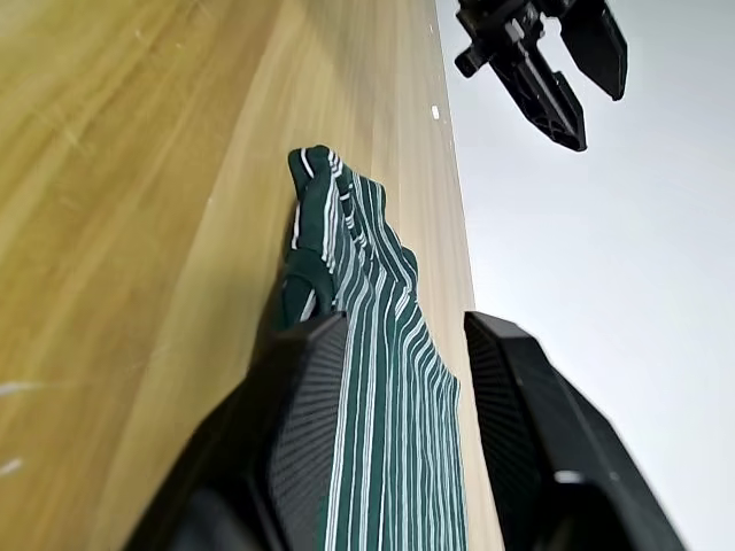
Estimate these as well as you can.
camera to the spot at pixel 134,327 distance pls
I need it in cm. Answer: 12.5cm
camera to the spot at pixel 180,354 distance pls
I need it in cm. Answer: 13.3cm
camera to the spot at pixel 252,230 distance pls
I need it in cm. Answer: 18.0cm
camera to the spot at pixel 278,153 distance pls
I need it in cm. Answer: 21.6cm
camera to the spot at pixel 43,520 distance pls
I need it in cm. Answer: 9.6cm
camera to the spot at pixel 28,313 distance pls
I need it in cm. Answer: 10.5cm
